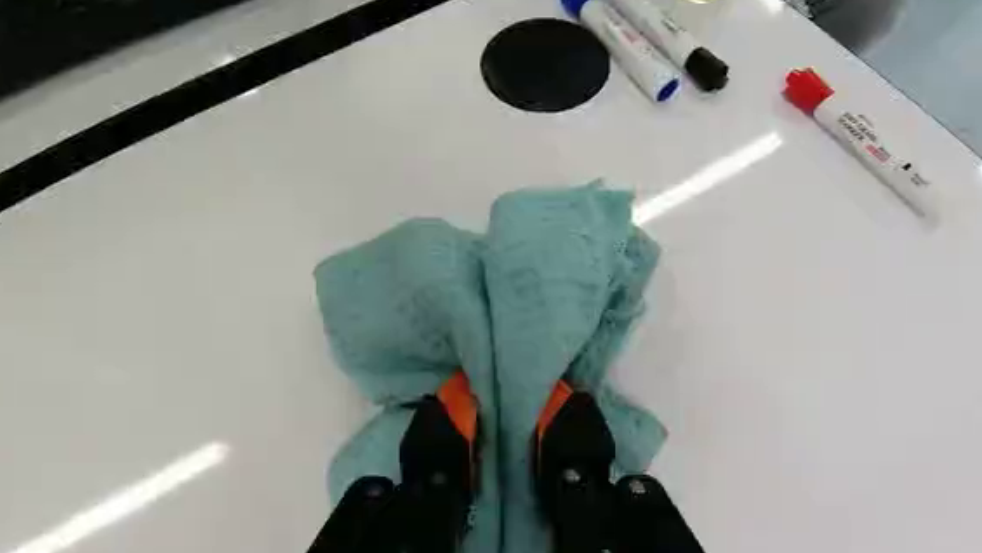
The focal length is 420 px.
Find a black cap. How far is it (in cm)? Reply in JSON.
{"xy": [708, 70], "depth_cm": 26.9}
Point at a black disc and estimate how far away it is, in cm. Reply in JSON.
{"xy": [546, 65], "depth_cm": 29.0}
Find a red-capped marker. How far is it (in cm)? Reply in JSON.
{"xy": [805, 87], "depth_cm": 26.4}
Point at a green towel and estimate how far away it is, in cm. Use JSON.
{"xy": [530, 303], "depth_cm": 13.2}
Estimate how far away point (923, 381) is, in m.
0.209
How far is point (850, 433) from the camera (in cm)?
20.1
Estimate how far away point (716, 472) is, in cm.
19.7
